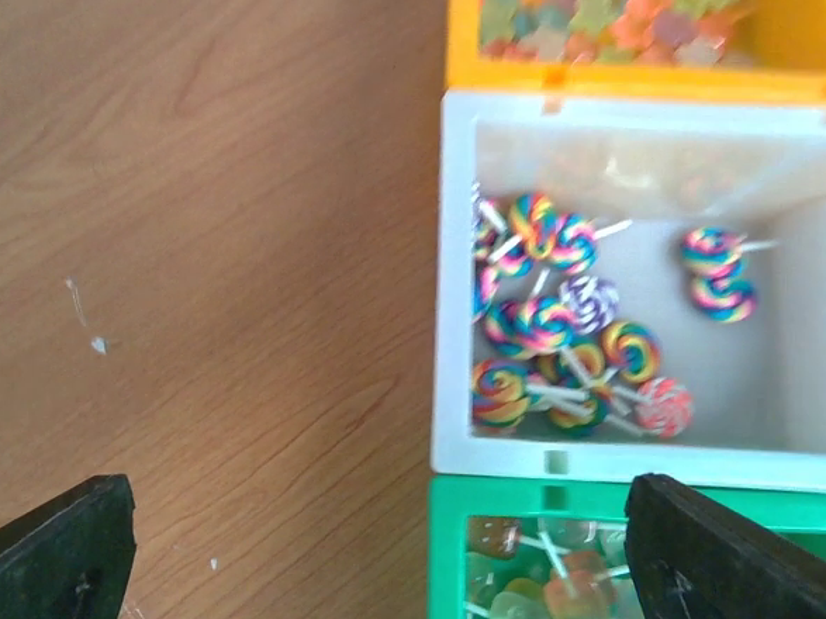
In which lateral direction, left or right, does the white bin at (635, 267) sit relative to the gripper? right
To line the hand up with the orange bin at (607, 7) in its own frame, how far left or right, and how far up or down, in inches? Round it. 4 to the right and 4 up
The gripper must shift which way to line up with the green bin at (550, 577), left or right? right
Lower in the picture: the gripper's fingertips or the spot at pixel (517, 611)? the spot at pixel (517, 611)
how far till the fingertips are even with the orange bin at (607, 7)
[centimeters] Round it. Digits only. 23
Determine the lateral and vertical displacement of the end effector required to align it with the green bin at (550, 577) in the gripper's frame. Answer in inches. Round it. 3 to the right and 4 down
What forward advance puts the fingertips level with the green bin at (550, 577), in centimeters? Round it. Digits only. 8
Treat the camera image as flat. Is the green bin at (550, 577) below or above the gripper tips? below
